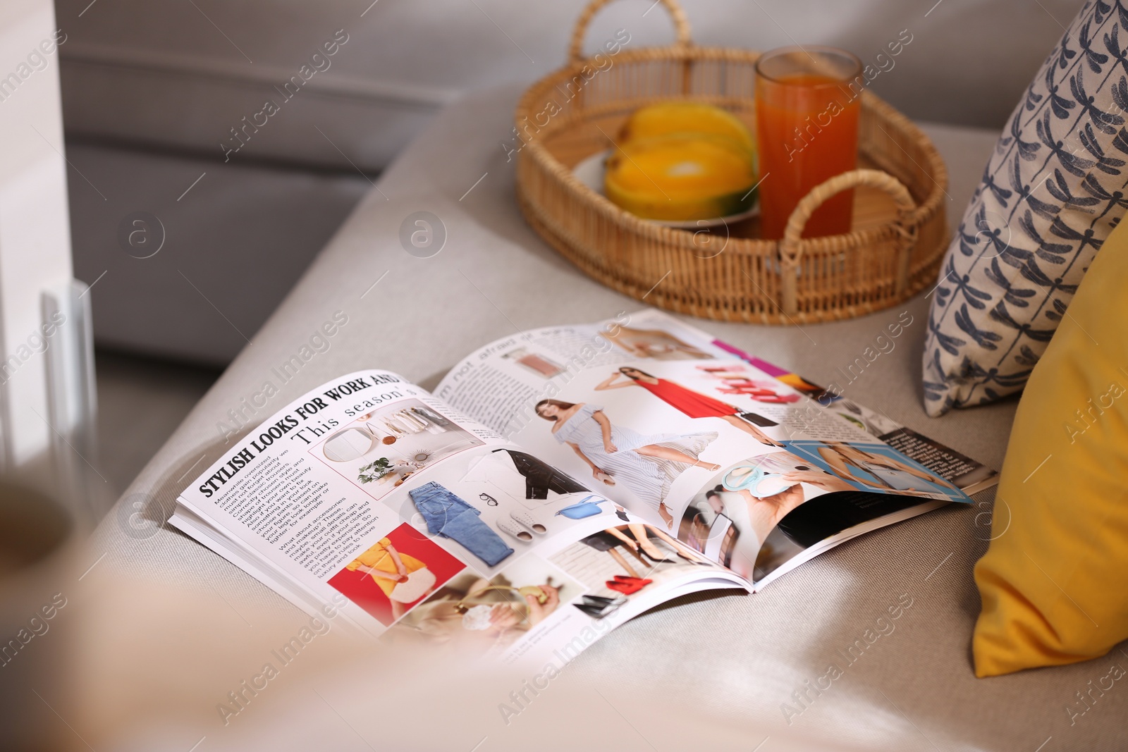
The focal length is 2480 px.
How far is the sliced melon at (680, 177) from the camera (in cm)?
179.0
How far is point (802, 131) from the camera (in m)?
1.740
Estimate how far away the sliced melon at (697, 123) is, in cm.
183.6
